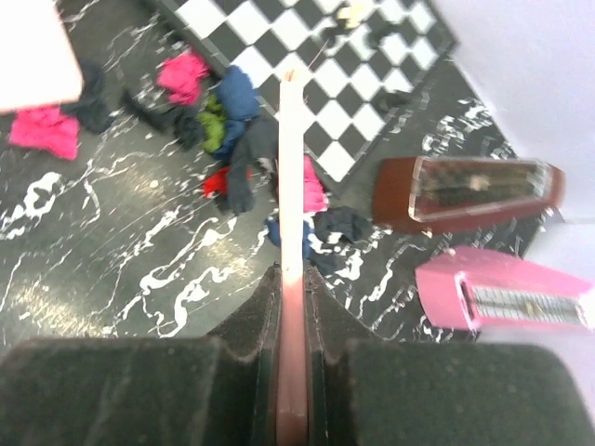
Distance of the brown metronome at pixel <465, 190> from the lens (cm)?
38.8 centimetres
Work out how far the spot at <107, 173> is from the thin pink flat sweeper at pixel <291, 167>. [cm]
28.4 centimetres
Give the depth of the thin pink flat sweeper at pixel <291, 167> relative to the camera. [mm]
140 millimetres
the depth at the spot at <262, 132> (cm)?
38.6 centimetres
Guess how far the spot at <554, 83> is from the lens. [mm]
496 millimetres
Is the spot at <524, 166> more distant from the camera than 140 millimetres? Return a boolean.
True
